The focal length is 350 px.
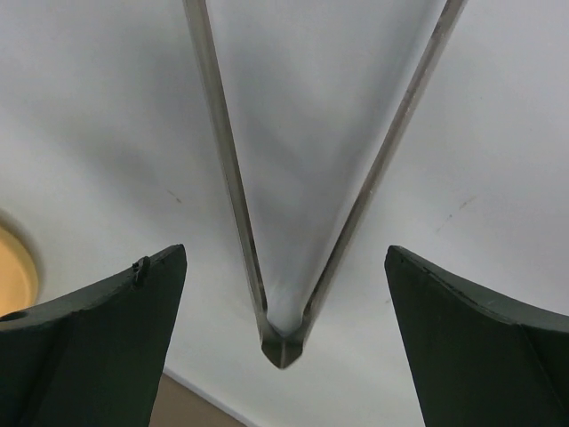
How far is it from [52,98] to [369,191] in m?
0.156

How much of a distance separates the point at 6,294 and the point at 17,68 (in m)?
0.128

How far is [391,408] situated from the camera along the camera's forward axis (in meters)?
0.215

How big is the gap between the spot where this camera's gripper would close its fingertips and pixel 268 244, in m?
0.032

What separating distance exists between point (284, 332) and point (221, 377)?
5.4 cm

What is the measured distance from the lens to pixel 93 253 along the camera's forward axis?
0.190 m

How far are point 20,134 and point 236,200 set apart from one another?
0.363 ft

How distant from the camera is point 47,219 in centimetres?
18.4

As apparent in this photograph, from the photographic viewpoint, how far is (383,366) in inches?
8.00

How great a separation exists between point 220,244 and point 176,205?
0.098 feet

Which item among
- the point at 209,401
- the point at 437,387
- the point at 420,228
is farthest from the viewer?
the point at 209,401

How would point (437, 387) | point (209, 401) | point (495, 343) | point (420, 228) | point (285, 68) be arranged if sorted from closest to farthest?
point (495, 343) < point (437, 387) < point (285, 68) < point (420, 228) < point (209, 401)

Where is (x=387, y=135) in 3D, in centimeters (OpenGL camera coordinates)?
(4.5, 3.6, -15.7)

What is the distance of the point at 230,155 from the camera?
6.50 inches

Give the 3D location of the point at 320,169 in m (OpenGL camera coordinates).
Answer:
(0.015, 0.022, -0.164)

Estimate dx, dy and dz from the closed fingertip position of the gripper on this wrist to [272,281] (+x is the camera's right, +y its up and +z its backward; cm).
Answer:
(-0.7, -1.9, -3.9)

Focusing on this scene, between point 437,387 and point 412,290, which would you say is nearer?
point 437,387

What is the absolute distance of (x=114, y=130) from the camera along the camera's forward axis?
16.5 centimetres

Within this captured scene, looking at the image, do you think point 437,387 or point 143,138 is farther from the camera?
point 143,138

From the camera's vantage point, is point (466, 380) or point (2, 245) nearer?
point (466, 380)

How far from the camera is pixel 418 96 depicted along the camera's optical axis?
0.149 metres

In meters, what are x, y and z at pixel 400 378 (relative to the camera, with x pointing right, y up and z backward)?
(0.067, -0.097, -0.206)

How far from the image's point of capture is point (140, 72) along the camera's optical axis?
154 mm

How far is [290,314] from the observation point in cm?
19.5

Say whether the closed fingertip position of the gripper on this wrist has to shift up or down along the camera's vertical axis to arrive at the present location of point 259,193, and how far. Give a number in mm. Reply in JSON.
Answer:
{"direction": "up", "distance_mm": 28}

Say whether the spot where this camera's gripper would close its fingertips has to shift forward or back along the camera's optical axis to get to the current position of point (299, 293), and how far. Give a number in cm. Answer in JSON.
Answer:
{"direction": "forward", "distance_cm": 4.0}

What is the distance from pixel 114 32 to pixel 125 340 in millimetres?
129
